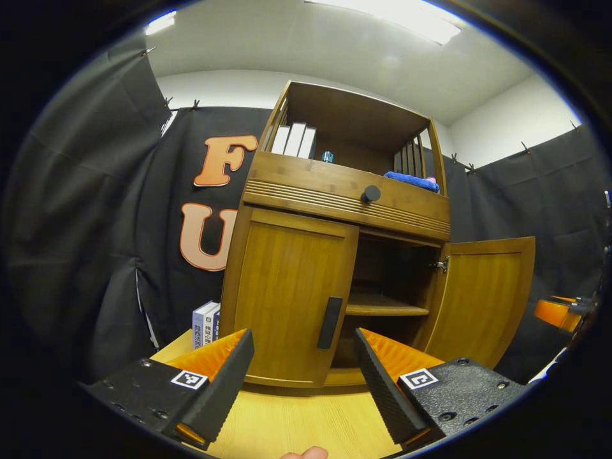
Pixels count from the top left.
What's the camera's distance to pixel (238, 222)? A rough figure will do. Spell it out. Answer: Seventeen inches
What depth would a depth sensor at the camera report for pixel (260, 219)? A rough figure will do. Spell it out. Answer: Seventeen inches
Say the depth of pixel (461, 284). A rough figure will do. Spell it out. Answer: Fourteen inches
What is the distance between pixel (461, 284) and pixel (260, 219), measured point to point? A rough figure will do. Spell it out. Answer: Twenty inches
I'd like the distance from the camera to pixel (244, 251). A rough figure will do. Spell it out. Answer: Sixteen inches
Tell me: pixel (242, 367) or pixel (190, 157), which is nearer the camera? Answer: Pixel (242, 367)
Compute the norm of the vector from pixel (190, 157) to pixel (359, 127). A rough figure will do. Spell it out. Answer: Thirty-two inches
